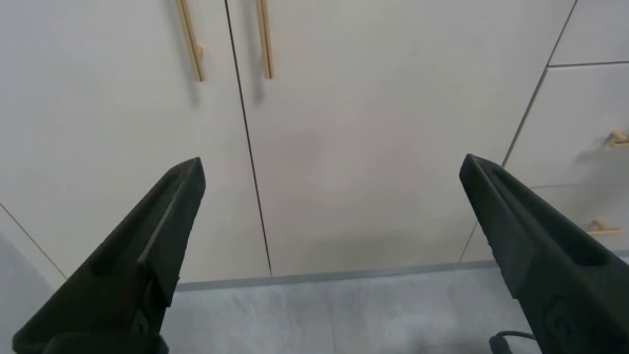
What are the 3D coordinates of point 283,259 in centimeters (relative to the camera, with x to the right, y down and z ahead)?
(-6.3, 16.7, 69.1)

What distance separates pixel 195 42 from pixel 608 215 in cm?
81.3

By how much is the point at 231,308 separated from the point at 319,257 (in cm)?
26.1

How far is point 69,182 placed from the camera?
1.727 ft

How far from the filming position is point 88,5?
0.370 metres

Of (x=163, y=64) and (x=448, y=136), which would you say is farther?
(x=448, y=136)

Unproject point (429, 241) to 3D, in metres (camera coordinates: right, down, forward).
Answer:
(0.230, 0.130, 0.693)

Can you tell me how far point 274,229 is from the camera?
62.8cm

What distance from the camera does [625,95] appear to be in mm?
503

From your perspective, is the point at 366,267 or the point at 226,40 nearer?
the point at 226,40

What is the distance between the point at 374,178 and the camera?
0.566 meters

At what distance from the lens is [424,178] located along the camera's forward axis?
57.6cm

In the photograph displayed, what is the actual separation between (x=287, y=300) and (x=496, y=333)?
46.6cm

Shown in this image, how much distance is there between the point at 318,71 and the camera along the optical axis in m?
0.437

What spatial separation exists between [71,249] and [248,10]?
0.559m

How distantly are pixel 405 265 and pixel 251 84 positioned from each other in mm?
513

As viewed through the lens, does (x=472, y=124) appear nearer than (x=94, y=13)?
No

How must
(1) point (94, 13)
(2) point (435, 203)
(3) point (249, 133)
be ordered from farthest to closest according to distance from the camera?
(2) point (435, 203), (3) point (249, 133), (1) point (94, 13)

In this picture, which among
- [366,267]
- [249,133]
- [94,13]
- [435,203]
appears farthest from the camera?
[366,267]

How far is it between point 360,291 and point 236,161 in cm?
47.6

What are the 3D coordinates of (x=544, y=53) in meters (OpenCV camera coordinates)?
(0.296, -0.159, 0.448)

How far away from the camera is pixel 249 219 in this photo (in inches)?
23.88

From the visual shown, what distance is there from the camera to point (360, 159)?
53.6 centimetres
